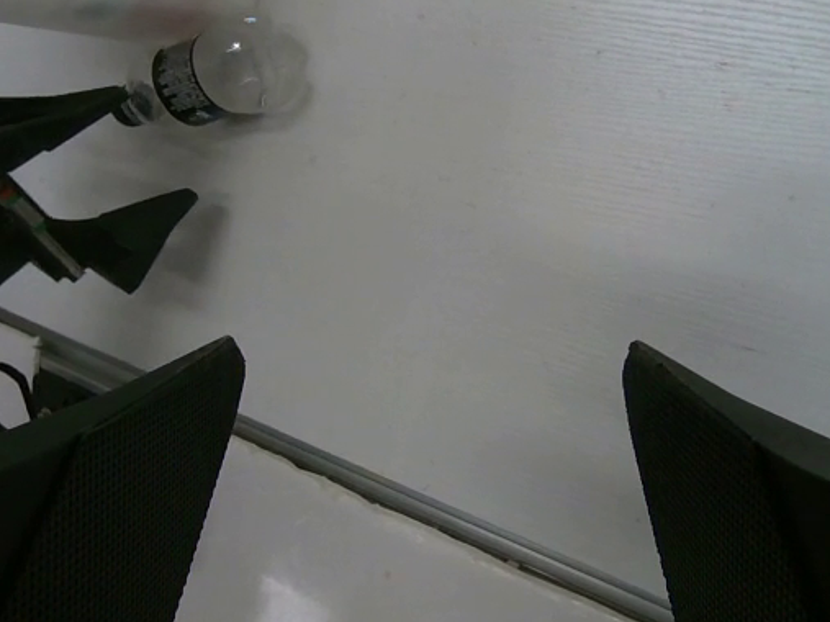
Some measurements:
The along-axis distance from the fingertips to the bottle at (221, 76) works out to 28.0 cm.
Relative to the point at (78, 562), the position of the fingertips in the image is higher.
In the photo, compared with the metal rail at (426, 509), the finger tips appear higher.
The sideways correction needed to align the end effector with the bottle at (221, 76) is 14.9 cm left.
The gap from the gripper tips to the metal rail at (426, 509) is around 31.5 cm.
